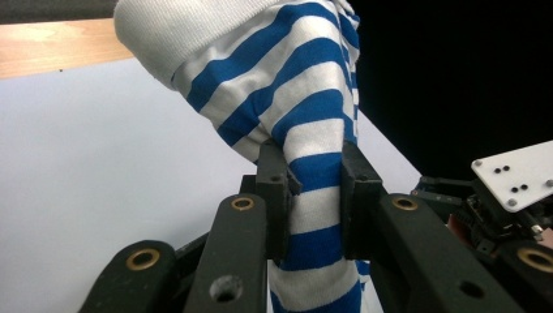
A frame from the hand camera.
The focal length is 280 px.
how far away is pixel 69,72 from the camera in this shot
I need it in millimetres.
It's roughly 311 millimetres from the lens.
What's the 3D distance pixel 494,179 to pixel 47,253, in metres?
It's about 0.375 metres.
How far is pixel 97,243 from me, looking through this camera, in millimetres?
Approximately 237 millimetres.
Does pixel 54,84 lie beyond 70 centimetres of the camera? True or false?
False
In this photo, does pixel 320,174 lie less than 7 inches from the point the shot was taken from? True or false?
True
